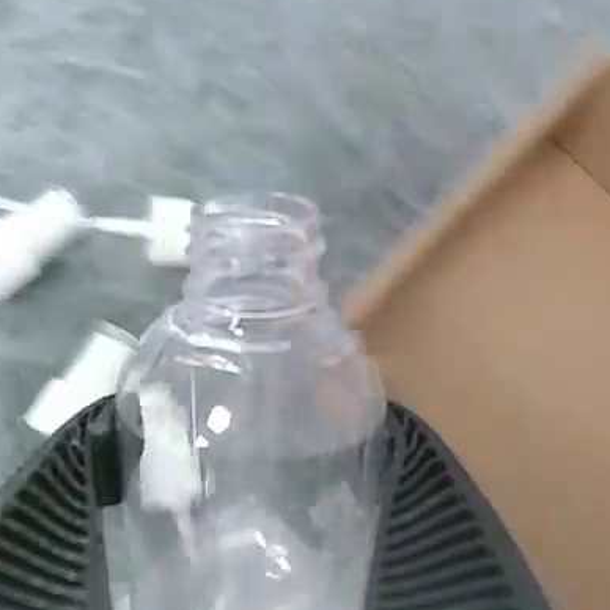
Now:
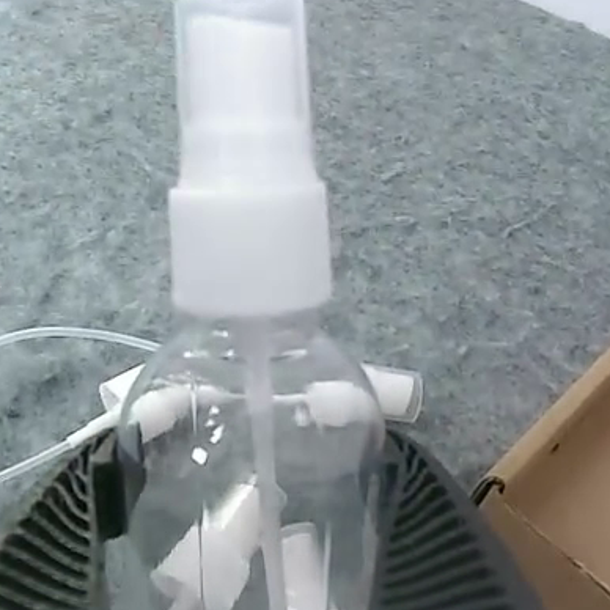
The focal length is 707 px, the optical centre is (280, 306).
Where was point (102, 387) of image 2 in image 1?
out of view
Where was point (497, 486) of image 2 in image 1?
hidden
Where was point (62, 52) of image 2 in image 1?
out of view
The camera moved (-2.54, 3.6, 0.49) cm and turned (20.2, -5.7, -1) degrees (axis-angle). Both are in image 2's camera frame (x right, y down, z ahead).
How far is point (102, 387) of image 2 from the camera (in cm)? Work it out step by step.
In image 1: out of view, so can't triangulate
Estimated depth ≈ 24.8 cm
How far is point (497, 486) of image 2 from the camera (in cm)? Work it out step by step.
In image 1: hidden, so can't triangulate
Estimated depth ≈ 18.0 cm
